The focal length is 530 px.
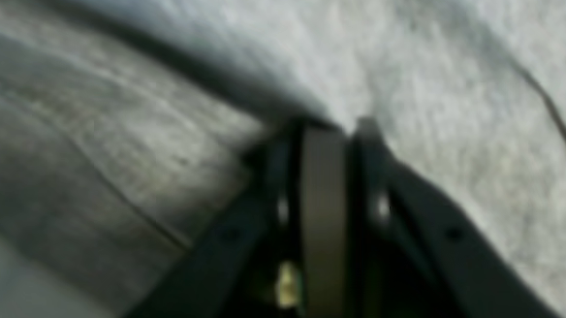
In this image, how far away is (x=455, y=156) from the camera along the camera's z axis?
0.121 metres

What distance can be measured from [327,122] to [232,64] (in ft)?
0.072

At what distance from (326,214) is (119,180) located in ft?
0.158

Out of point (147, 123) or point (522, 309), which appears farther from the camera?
point (147, 123)

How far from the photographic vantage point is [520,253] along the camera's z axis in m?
0.127

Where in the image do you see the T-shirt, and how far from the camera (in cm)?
(498, 27), 12.1 cm

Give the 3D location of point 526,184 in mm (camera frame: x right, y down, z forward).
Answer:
(60, 6, 125)

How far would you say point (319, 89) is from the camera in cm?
10.8

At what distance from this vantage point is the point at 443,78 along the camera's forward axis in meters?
0.121

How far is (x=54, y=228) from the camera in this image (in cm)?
12.5

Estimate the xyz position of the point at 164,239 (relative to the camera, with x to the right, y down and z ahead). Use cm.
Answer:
(-2.5, 1.8, 11.9)

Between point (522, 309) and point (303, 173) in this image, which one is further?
point (303, 173)

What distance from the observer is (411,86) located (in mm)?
120

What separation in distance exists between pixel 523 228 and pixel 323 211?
64 millimetres

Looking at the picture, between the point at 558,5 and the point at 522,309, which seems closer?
the point at 522,309

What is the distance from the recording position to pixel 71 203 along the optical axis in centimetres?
12.0

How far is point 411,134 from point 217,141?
43mm

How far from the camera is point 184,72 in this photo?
0.113 m
